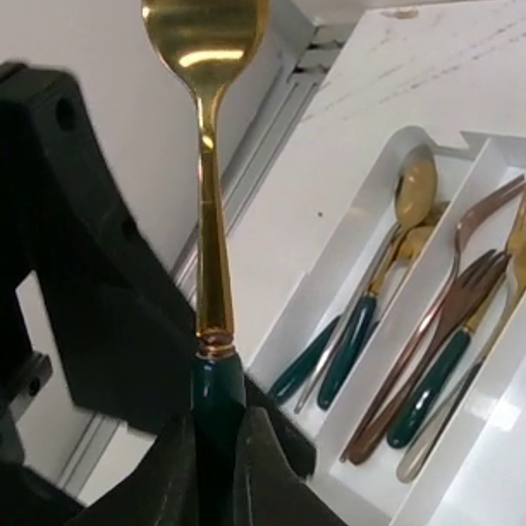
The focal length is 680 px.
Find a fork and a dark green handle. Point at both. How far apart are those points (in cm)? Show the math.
Fork: at (203, 4), depth ~ 12.7 cm
Dark green handle: at (413, 413), depth ~ 41.5 cm
Offset in the image plane ~ 15.5 cm
Depth offset = 41.5 - 12.7 = 28.8 cm
Total distance = sqrt(offset in the image plane**2 + depth offset**2) = sqrt(15.5**2 + 28.8**2) = 32.7 cm
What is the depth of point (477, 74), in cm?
51.5
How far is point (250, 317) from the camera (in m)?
0.575
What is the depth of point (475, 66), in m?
0.520
